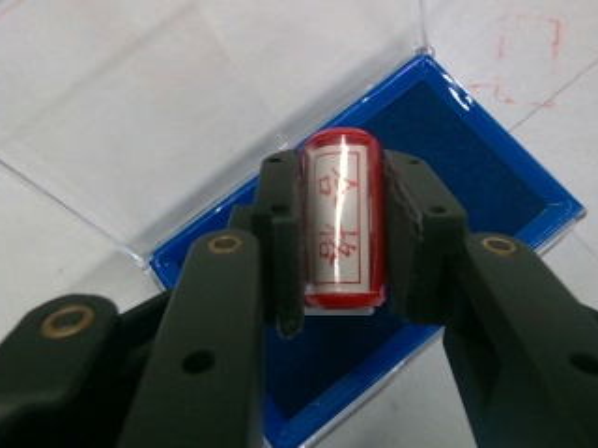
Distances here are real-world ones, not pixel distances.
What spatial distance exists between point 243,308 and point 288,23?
0.526 feet

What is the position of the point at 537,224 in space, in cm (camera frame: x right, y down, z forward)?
(8.3, 0.0, 13.7)

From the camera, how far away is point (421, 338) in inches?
5.22

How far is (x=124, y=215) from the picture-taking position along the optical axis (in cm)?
17.0

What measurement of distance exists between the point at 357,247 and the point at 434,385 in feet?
0.245

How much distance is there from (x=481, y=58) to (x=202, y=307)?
16.5 cm

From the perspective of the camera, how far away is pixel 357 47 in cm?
17.8

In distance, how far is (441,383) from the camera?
143 mm

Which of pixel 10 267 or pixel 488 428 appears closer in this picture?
pixel 488 428

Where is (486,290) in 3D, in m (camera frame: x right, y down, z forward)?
(0.032, 0.011, 0.067)

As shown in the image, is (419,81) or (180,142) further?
(180,142)

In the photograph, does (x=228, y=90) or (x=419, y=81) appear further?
(x=228, y=90)

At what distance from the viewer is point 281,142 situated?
17.1cm

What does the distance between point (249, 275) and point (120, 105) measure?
0.146 meters

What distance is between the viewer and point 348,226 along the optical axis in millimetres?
102

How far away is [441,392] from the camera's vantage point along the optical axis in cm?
14.2

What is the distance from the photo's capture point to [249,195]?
5.88 inches
